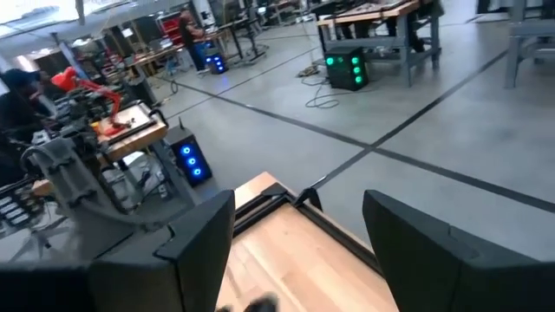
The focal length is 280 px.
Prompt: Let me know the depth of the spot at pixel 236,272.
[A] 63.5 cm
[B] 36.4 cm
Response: A

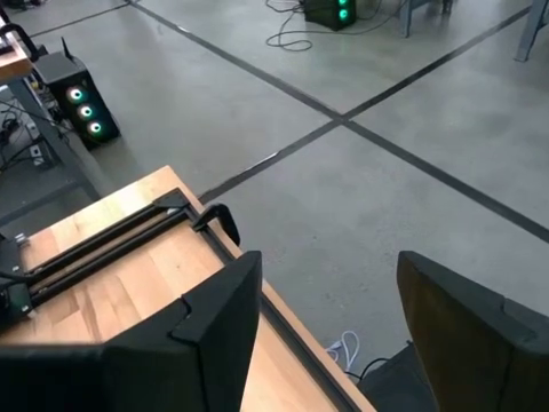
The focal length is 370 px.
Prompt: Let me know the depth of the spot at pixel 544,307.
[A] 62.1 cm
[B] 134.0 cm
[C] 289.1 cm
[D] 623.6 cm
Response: B

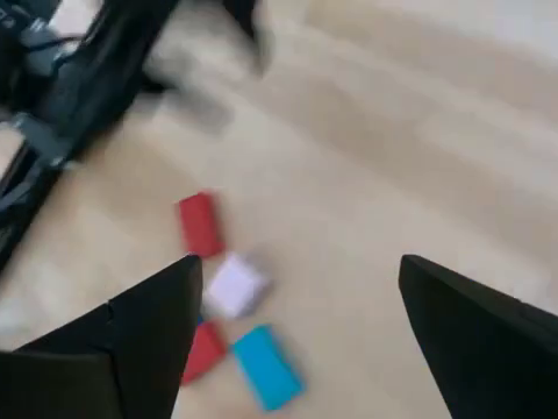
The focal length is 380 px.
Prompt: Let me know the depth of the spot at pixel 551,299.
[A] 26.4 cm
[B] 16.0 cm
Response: A

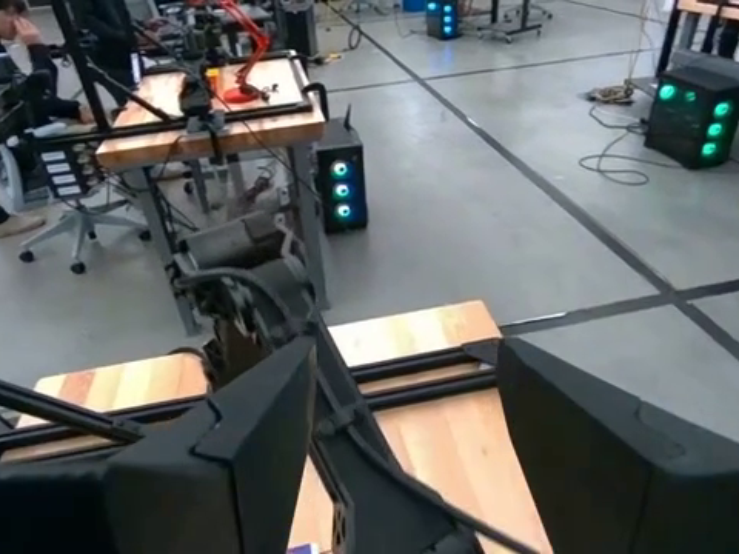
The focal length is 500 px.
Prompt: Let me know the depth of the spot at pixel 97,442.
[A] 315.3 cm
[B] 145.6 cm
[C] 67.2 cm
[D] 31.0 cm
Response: C

